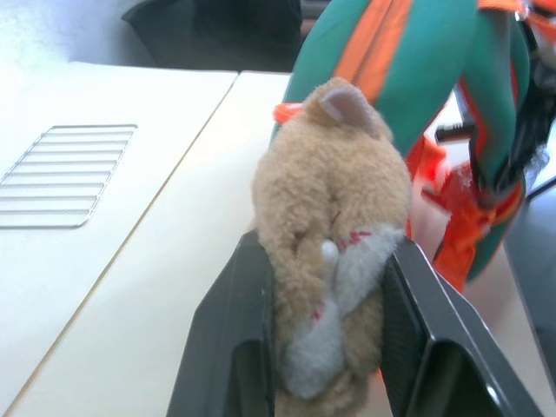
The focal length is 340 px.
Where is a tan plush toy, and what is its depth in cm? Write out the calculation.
Position in the image: (335, 226)
Edges: (262, 247), (396, 247)
Size in the image = 396 − 262 = 134 px
Physical size ≈ 2.8 cm
Depth = focal length × physical size / size in the image = 340 × 2.8 / 134 = 7.1 cm
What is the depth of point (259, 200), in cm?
8.2
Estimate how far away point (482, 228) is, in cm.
26.7
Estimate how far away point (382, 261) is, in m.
0.070
